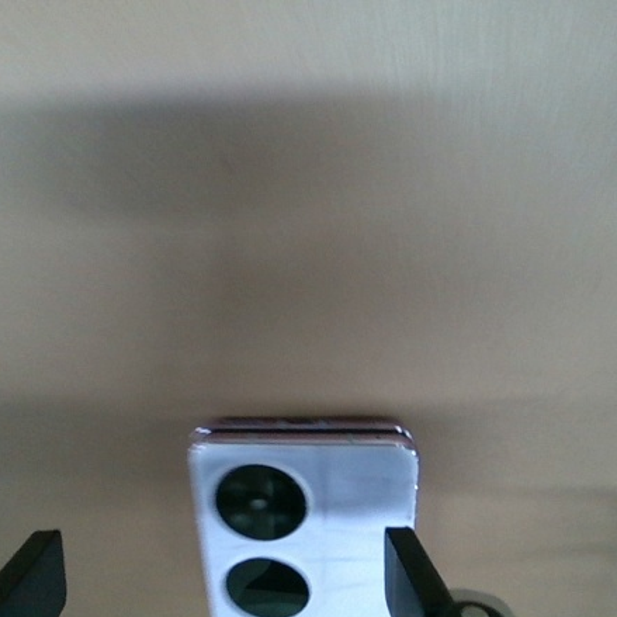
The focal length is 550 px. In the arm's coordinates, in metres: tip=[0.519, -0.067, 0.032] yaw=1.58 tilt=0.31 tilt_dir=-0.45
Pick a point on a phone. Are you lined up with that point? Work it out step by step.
Phone: at (300, 495)
Where the gripper would land: (237, 489)
Error right in the image ≈ 0.022 m
Error up in the image ≈ -0.001 m
Image right, in the arm's axes = (cos(yaw), sin(yaw)) = (cos(1.58), sin(1.58)) = (-0.009, 1.000)
Image up, in the arm's axes = (-sin(yaw), cos(yaw)) = (-1.000, -0.009)
Move = error right * image right + error up * image up = 0.022 * (-0.009, 1.000) + (-0.001) * (-1.000, -0.009) = (0.001, 0.022) m
Goal = tip + move = (0.519, -0.067) + (0.001, 0.022) = (0.520, -0.045) m
Length of the move = sqrt(0.001^2 + 0.022^2) = 0.022 m
Lined up (within 0.02 m)? 0.022 >= 0.02, so no
